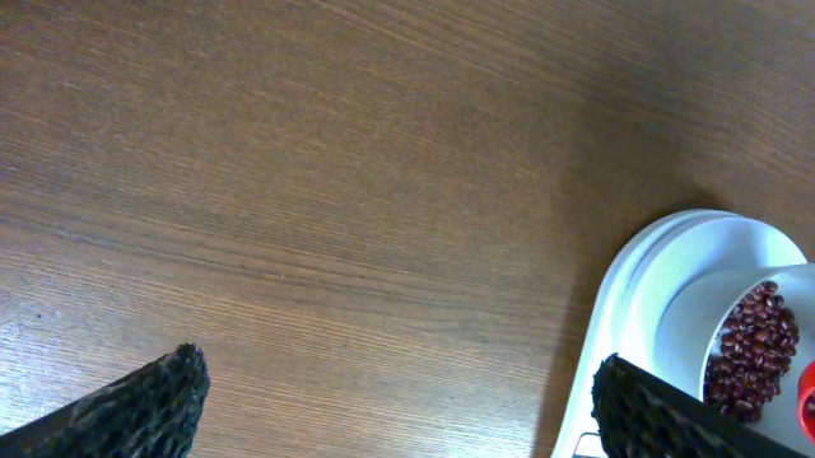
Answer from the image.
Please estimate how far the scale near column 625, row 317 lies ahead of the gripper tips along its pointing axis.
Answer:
13.4 centimetres
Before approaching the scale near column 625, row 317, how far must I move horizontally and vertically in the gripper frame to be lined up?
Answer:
right by 13.5 centimetres and down by 8.8 centimetres
